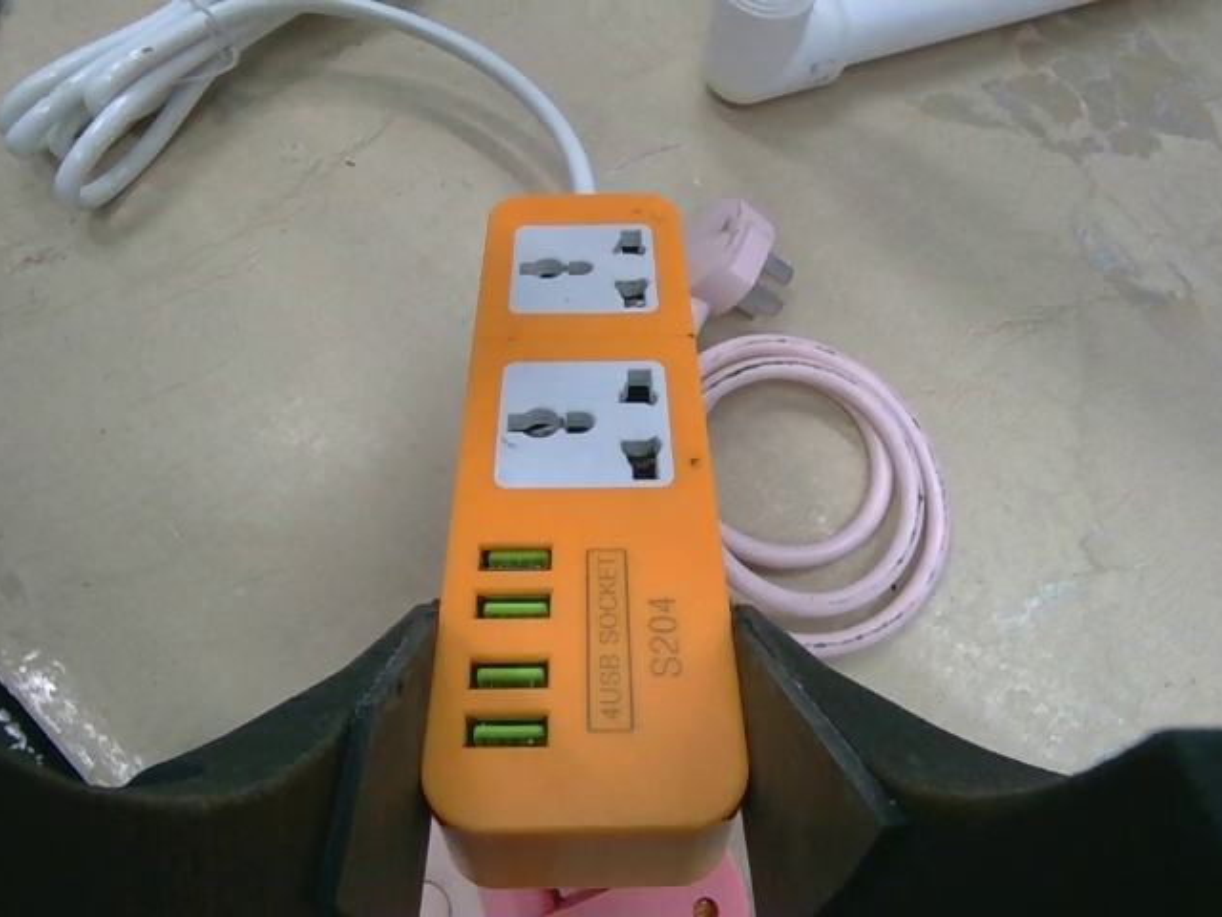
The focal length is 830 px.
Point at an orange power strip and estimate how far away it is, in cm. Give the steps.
Position in the image: (587, 516)
Edge pixels: (447, 542), (720, 542)
Size in the image = 720 - 447 = 273 px
Real size ~ 4.8 cm
Depth = focal length * real size / size in the image = 830 * 4.8 / 273 = 14.6 cm
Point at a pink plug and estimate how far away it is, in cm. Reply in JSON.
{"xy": [736, 264], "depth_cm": 25.3}
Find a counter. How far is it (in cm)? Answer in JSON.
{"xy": [1112, 383], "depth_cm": 28.2}
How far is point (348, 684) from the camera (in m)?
0.101
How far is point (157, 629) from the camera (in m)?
0.245
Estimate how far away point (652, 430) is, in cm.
16.2
